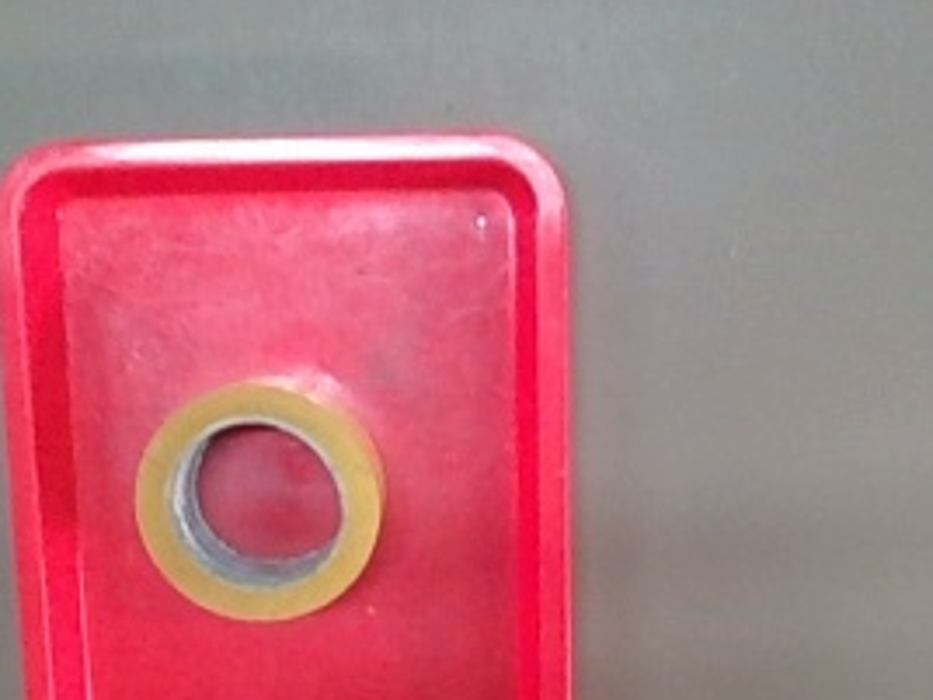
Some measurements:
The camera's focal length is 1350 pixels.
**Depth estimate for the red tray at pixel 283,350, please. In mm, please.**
Approx. 652 mm

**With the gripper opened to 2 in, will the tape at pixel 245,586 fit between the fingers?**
No

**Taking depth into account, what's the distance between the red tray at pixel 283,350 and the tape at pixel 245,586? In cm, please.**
Approx. 12 cm

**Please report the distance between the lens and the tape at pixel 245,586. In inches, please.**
Approx. 25 in

